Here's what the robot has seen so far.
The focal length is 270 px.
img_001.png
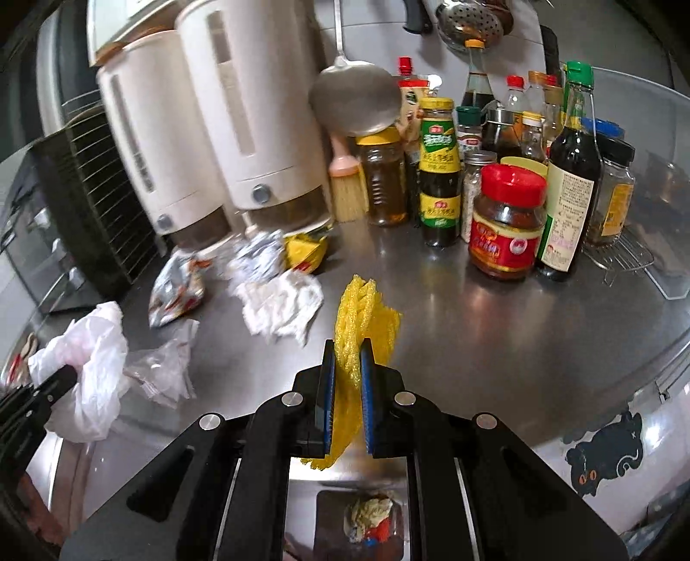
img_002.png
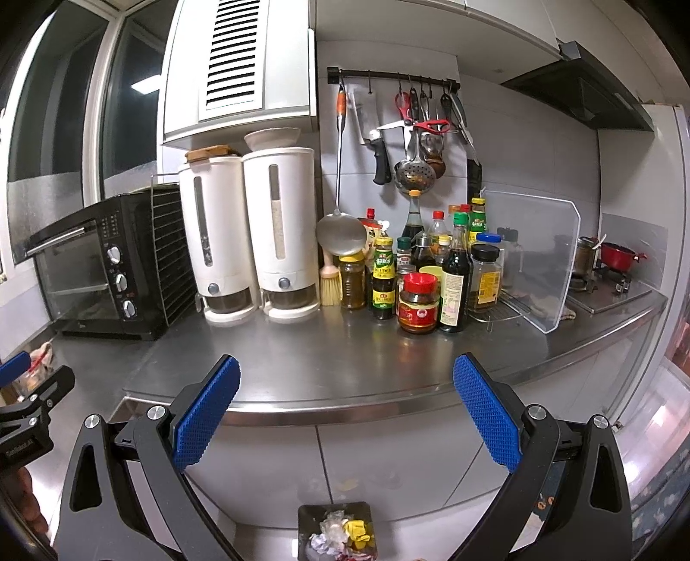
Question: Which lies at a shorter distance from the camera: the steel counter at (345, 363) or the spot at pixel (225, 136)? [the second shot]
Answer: The steel counter at (345, 363).

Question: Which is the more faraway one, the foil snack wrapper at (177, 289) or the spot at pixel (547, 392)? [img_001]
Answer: The foil snack wrapper at (177, 289).

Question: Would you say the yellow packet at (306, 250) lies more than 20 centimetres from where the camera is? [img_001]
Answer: Yes.

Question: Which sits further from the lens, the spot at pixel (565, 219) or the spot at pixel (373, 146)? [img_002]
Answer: The spot at pixel (373, 146).

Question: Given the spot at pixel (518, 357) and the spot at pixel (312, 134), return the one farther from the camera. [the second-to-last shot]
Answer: The spot at pixel (312, 134).

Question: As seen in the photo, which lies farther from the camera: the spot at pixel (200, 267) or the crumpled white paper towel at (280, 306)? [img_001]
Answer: The spot at pixel (200, 267).

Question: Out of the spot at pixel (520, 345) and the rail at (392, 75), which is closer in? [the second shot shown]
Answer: The spot at pixel (520, 345).

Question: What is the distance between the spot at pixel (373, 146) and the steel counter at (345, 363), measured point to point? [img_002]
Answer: Around 54.7 centimetres.

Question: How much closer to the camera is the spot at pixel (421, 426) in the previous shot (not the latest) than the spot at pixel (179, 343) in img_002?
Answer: 45.0 centimetres.

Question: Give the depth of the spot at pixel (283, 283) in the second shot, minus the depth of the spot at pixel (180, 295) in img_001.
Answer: 30.4 centimetres.

